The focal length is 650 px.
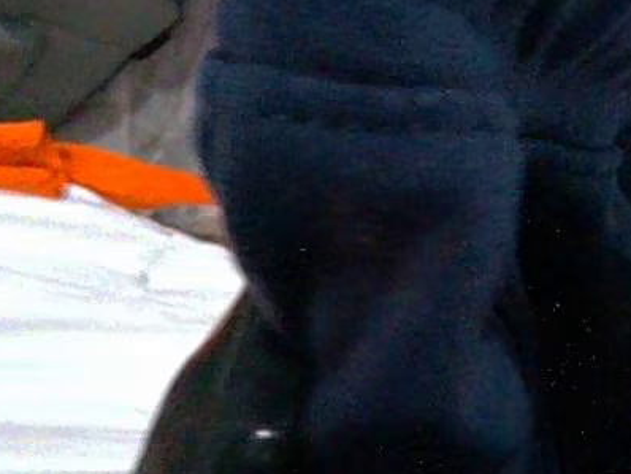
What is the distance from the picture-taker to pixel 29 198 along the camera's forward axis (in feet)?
2.448

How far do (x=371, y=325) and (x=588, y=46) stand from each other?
46 mm

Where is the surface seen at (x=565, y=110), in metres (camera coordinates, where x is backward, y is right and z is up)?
(-0.080, 0.033, 0.017)

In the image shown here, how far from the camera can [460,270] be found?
5.7 cm

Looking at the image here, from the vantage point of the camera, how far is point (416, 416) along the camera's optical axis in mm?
59

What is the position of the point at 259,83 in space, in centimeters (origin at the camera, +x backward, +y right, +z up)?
(-5.6, -0.5, 1.3)

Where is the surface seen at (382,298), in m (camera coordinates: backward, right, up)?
(-0.058, 0.006, -0.006)

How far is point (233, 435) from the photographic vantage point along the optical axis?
57 millimetres

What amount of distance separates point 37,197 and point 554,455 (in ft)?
2.510

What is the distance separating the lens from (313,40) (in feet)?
0.184

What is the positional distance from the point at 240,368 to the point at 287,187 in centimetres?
1.8

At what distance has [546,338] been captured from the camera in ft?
0.226

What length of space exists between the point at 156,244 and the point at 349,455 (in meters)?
0.796

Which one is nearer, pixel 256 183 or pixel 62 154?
pixel 256 183

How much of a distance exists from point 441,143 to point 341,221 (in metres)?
0.011

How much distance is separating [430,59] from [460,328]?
2.5cm

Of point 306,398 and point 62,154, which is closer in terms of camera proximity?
point 306,398

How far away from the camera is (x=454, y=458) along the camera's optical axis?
61mm

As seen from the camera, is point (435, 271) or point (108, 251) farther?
point (108, 251)

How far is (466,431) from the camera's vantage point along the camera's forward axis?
0.060 m

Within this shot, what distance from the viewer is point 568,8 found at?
7.0 cm
